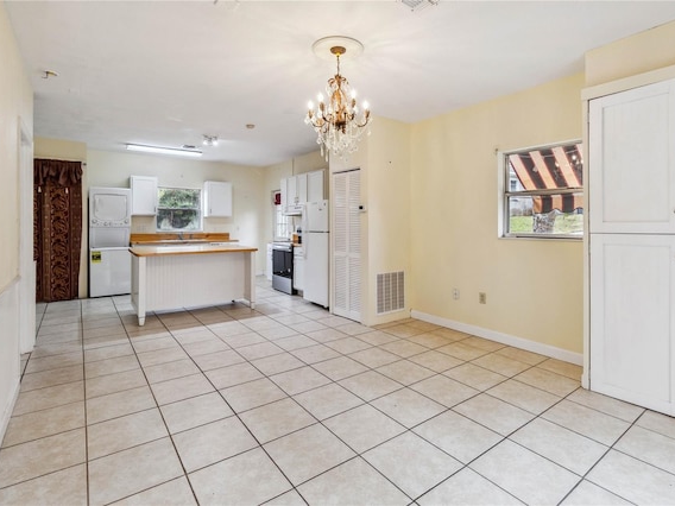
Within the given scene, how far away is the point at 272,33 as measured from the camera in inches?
105

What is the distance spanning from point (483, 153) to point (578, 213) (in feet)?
3.77

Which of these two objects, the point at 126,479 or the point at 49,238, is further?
the point at 49,238

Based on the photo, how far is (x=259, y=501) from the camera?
1.68 meters

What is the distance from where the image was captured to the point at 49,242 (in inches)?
237

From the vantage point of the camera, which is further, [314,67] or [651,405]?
[314,67]

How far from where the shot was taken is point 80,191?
622cm

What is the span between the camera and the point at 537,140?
11.5 ft

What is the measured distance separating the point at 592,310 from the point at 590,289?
0.16 m

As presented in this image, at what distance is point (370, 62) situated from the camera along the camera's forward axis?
308 cm

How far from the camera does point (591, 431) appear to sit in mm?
2224

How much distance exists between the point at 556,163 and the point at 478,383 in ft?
7.29

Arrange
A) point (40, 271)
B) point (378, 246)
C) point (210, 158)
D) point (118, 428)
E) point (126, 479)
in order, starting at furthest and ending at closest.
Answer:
point (210, 158)
point (40, 271)
point (378, 246)
point (118, 428)
point (126, 479)

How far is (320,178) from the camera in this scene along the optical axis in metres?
6.14

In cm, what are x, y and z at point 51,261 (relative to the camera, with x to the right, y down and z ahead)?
(-462, 14, 608)

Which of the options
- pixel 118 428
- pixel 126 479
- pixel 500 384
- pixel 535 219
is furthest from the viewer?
pixel 535 219

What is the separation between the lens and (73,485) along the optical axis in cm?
181

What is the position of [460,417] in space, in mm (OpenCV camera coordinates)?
(811, 1081, 2406)

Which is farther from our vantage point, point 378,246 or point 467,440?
point 378,246

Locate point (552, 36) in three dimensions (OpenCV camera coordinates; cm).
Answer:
(156, -158, 265)

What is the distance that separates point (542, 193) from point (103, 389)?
421cm

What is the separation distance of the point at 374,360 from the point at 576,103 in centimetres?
293

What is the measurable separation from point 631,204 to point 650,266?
0.44 m
